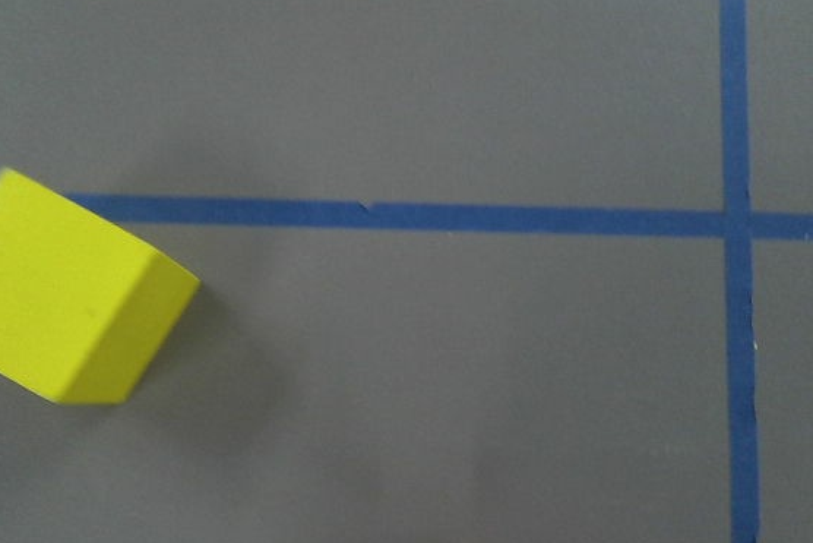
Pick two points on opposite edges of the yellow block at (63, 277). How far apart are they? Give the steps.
Real size ~ 4.8 cm
Endpoints: (7, 375), (98, 217)
Size in the image = sqrt((98 - 7)**2 + (375 - 217)**2) = 182 px
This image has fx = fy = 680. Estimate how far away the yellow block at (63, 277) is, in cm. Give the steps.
Distance from the camera = focal length * real size / size in the image = 680 * 4.8 / 182 = 17.9 cm
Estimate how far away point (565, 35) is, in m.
0.243
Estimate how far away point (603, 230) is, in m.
0.238
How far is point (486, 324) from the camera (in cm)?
23.4
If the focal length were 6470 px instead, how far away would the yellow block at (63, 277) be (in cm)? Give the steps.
Distance from the camera = focal length * real size / size in the image = 6470 * 4.8 / 182 = 170.6 cm
